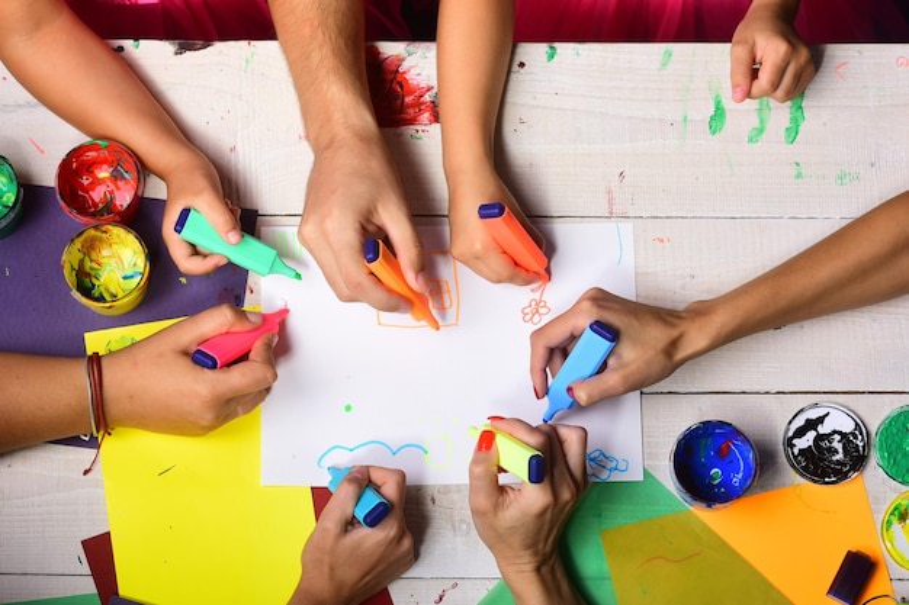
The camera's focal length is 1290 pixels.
The real-world distance between the pink marker at (235, 343) and the felt-tip pen at (233, 251) is approximately 7.3 centimetres.
Pixel (295, 296) and the blue marker at (580, 364) sit about 24.2 centimetres from each other.
The distance from the camera to the felt-tip pen at (233, 251) is 102.6 centimetres.
The distance from pixel (215, 240) to pixel (492, 292) is 22.8 centimetres.
Along the camera's viewing axis, the pink marker at (235, 343) is 102.2 centimetres out.
The blue marker at (580, 364) appears at a camera distance of 99.1 centimetres.
Pixel (492, 292) appears at a camera distance of 106.2 centimetres.
